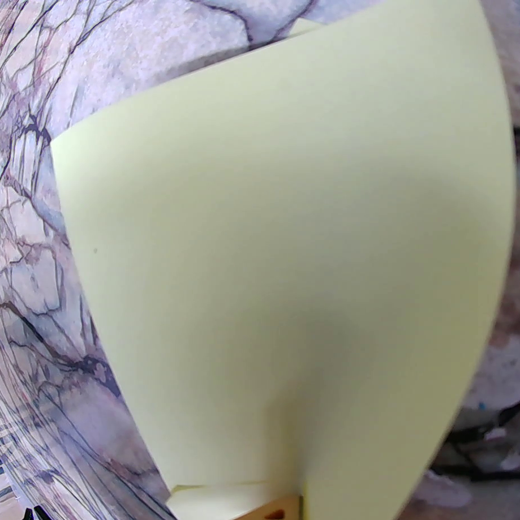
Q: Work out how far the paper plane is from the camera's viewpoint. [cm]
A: 7.9 cm
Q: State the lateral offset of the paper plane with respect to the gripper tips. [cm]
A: 0.5 cm to the left
